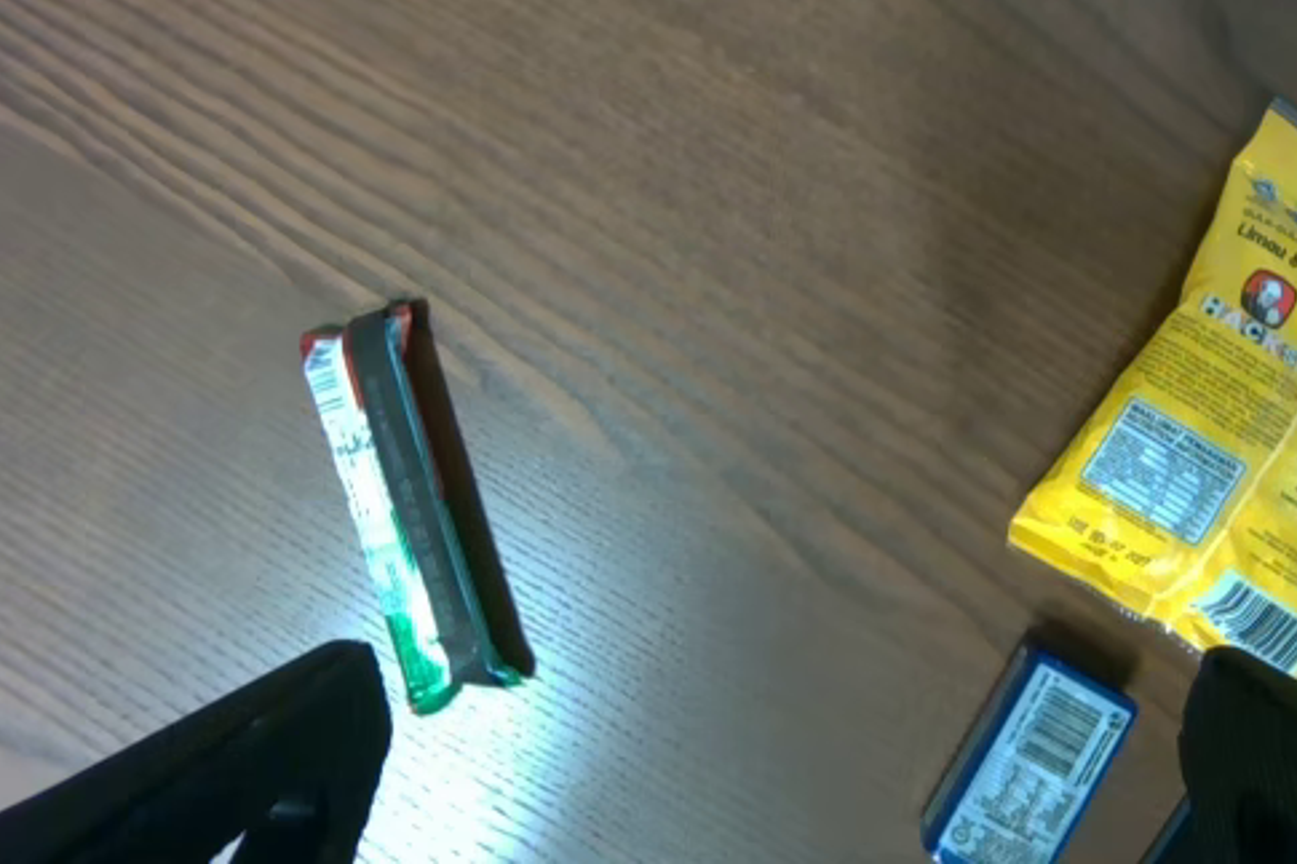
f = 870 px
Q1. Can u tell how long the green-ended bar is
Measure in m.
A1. Roughly 0.128 m at its longest.

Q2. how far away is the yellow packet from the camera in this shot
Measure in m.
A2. Looks like 0.275 m.

